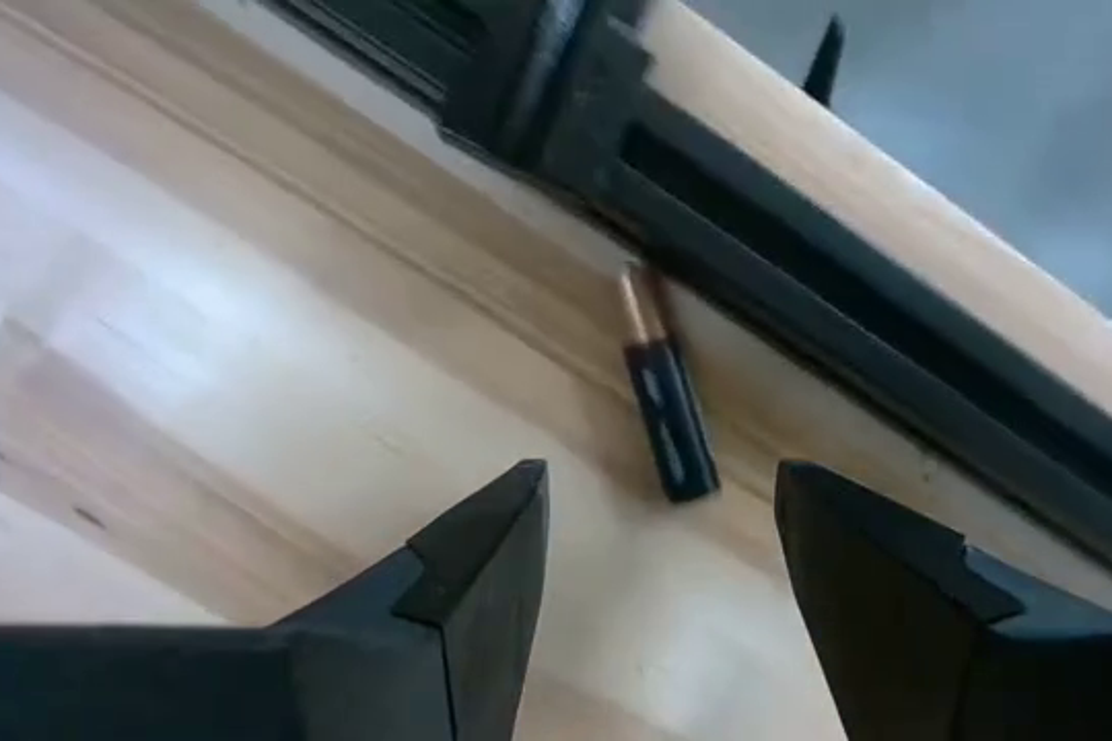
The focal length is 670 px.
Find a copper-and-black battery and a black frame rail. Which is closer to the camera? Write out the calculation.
Copper-and-black battery: pixel (659, 379), depth ≈ 12.4 cm
Black frame rail: pixel (522, 68), depth ≈ 10.2 cm
Comparison: 10.2 < 12.4
Closer: black frame rail
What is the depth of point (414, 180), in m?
0.122
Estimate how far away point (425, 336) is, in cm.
12.2
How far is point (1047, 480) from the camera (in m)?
0.126
